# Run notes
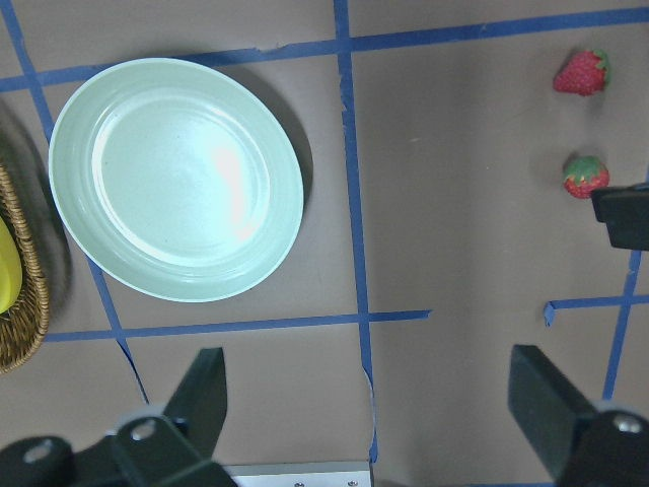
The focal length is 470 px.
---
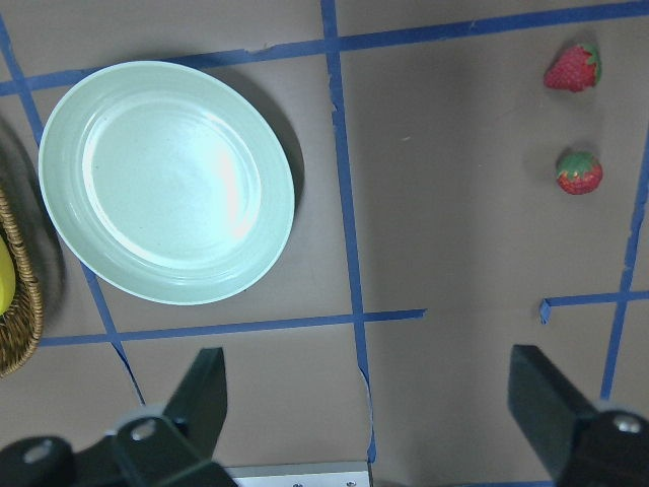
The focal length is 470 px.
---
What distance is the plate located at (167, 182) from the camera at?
Somewhere near 380 mm.

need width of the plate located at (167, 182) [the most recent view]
My estimate is 196 mm.

